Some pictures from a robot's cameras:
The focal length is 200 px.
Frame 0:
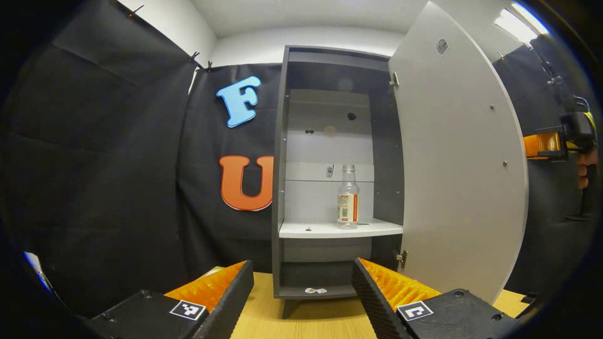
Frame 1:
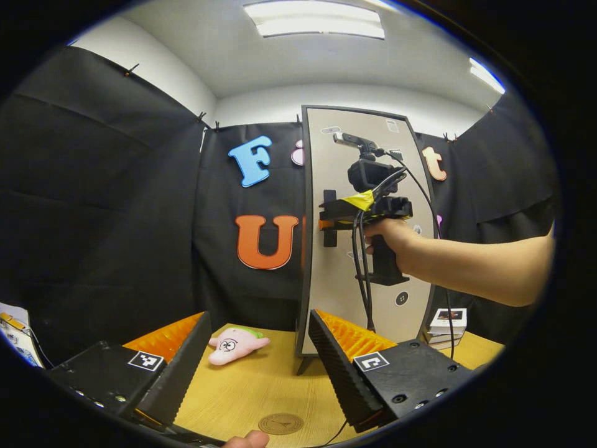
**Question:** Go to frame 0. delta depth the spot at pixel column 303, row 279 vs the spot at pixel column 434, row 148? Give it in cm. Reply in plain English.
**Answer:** Along the optical axis, the spot at pixel column 303, row 279 is offset behind the spot at pixel column 434, row 148 by 15.4 cm.

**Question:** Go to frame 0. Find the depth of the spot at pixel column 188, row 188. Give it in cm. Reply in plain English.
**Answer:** In camera coordinates, the spot at pixel column 188, row 188 has a depth of 89.6 cm.

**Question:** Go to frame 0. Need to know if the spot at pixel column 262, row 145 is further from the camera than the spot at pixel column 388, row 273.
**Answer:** yes

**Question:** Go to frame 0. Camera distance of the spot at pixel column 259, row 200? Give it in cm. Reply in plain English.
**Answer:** The estimated depth of the spot at pixel column 259, row 200 from the camera is 90.1 cm.

